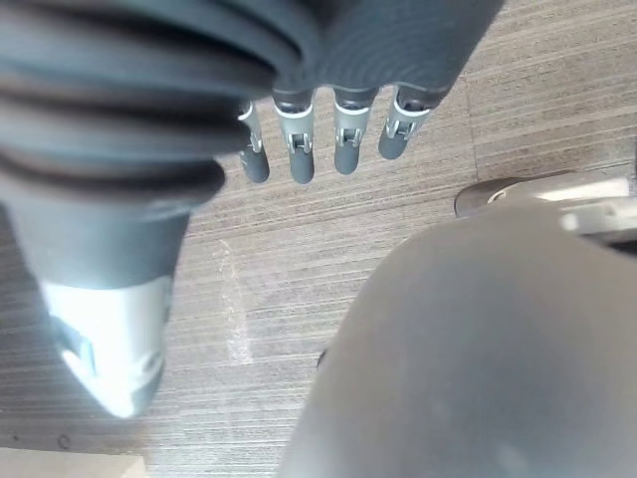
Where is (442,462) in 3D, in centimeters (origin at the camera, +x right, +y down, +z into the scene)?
(4.9, 7.8, 11.1)

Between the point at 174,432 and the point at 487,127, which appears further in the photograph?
the point at 174,432

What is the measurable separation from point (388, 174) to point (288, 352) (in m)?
0.429

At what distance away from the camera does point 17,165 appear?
2.25 inches

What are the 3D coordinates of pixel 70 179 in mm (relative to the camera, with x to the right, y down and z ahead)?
(-43, -13, 54)

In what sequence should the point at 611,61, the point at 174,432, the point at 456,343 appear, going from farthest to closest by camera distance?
the point at 174,432
the point at 611,61
the point at 456,343

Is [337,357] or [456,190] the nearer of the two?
[337,357]

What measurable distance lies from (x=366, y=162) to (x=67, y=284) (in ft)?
1.809

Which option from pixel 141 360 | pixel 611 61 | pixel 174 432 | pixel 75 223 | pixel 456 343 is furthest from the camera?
pixel 174 432

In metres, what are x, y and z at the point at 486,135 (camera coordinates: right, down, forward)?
(0.303, -0.199, 0.520)

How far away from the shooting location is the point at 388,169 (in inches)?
22.28

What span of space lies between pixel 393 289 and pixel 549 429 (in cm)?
7.5

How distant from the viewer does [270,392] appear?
0.694 metres

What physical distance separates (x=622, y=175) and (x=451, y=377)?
61.4cm

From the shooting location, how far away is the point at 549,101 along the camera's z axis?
491mm

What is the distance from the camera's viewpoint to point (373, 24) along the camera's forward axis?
0.067 metres

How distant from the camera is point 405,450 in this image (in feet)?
0.268

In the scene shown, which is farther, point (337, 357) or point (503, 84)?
point (503, 84)

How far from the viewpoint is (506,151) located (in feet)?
1.692

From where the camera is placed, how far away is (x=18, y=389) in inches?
35.25

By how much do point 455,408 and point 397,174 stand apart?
511 millimetres

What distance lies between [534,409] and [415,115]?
0.123m

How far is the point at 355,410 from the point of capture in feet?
0.315
